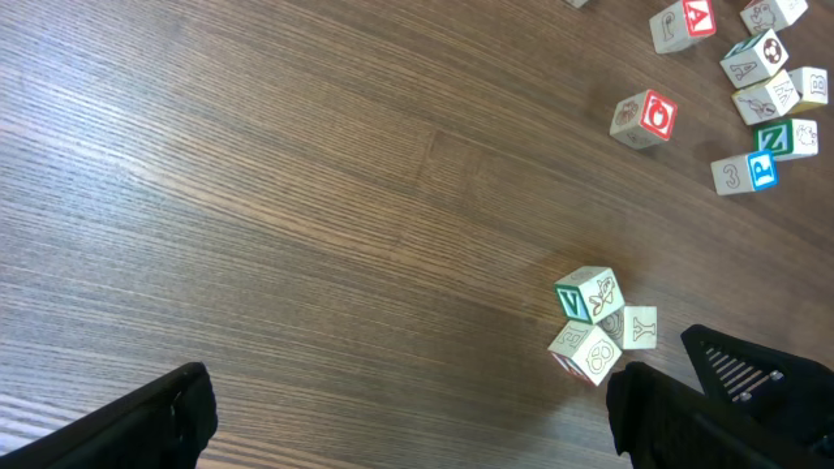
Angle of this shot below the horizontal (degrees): 72°
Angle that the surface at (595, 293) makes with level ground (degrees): 1°
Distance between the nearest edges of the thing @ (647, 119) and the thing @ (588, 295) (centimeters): 10.2 cm
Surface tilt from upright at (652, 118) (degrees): 89°
